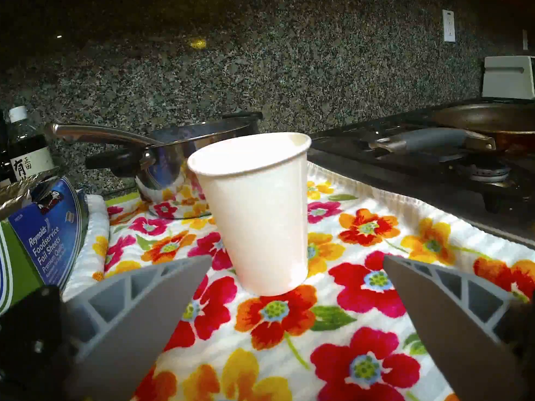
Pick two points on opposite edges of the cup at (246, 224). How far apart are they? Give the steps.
Real size ≈ 12.2 cm
Endpoints: (245, 289), (249, 135)
Apparent size = √((249 − 245)² + (289 − 135)²) = 154 px
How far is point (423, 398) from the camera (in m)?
0.10
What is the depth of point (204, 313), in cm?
18.1
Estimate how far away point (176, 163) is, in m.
0.31
